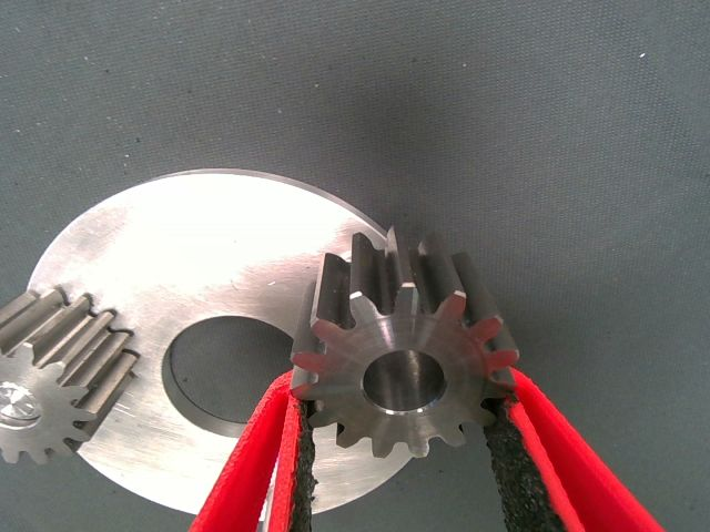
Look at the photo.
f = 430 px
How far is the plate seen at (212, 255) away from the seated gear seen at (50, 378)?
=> 5.0 cm
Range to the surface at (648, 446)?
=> 16.7 cm from the camera.
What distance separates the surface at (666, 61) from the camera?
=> The depth is 11.2 cm.
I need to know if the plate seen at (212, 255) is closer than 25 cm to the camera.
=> Yes.
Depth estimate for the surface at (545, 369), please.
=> The camera is 15.0 cm from the surface at (545, 369).
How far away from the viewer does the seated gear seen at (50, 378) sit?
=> About 10.5 cm from the camera.
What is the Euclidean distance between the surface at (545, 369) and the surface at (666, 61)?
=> roughly 9.9 cm
